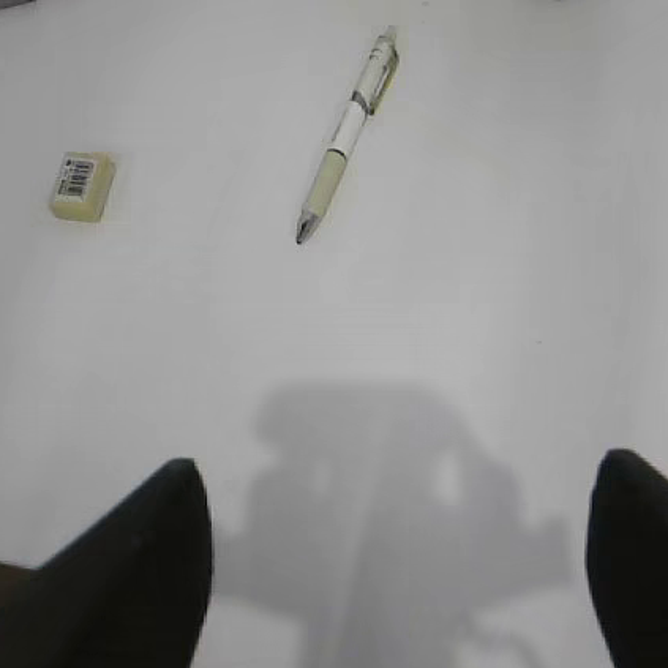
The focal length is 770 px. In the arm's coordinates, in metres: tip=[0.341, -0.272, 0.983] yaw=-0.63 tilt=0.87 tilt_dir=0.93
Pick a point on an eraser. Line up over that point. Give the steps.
Eraser: pixel (82, 185)
Spot straight below the gripper: (392, 637)
Offset right in the image ≈ -0.144 m
Offset up in the image ≈ 0.201 m
Image right, in the arm's axes = (cos(yaw), sin(yaw)) = (cos(-0.63), sin(-0.63)) = (0.808, -0.589)
Image up, in the arm's axes = (-sin(yaw), cos(yaw)) = (0.589, 0.808)
Move = offset right · image right + offset up · image up = -0.144 · (0.808, -0.589) + 0.201 · (0.589, 0.808) = (0.002, 0.247) m
Target = tip + move = (0.341, -0.272) + (0.002, 0.247) = (0.343, -0.025) m
Distance to move = √(0.002² + 0.247²) = 0.247 m
Already lined up (within 0.02 m)? 0.247 ≥ 0.02, so no
